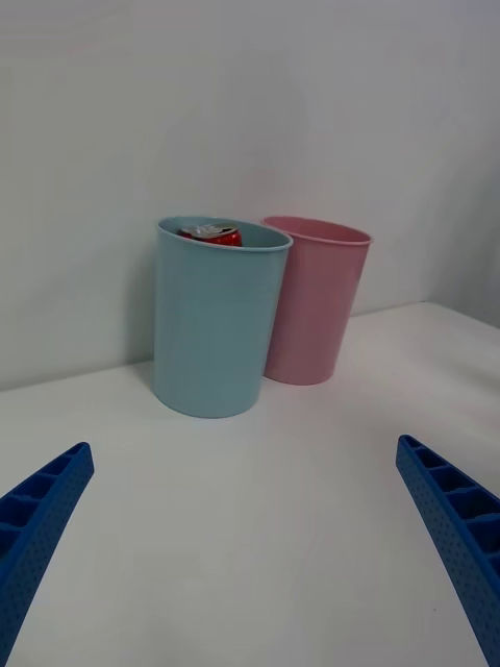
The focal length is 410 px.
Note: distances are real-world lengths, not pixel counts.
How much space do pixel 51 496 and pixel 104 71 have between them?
1.576 feet

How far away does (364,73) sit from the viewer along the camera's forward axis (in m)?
0.655

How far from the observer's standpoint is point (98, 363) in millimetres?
558

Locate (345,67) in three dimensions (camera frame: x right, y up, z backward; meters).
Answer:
(0.150, 0.416, -0.628)

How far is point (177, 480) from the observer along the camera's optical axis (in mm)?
393

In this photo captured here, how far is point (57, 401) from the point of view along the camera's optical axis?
48.2 cm

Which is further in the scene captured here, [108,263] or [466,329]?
[466,329]

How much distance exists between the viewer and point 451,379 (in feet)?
2.209

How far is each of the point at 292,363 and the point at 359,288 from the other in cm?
35.1

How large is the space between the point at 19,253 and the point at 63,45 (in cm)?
22.0

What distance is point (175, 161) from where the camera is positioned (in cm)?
52.5

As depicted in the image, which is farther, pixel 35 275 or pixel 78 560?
pixel 35 275

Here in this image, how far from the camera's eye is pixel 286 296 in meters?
0.553

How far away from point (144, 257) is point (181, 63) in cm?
23.8

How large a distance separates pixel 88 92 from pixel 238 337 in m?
0.313

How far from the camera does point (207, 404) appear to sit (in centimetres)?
48.7

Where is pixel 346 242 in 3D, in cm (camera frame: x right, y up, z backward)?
(14.5, 13.8, -60.4)

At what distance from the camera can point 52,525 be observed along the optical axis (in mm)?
111

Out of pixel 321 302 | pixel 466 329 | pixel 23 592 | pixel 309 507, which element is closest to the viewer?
pixel 23 592

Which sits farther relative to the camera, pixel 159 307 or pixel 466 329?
pixel 466 329

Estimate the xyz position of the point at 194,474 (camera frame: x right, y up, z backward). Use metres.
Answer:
(-0.053, -0.137, -0.403)

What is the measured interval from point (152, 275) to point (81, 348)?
0.135 meters

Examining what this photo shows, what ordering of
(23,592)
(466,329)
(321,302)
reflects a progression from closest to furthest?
(23,592) < (321,302) < (466,329)
